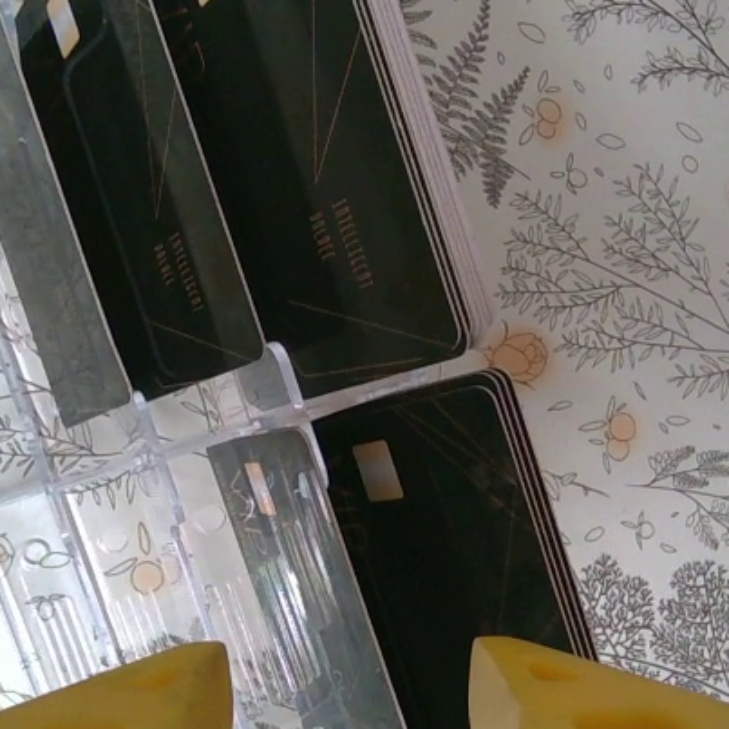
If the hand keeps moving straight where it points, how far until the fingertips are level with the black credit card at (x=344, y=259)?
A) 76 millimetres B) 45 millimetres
B)
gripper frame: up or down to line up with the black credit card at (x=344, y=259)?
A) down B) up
B)
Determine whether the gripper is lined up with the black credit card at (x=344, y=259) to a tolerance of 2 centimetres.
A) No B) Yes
A)
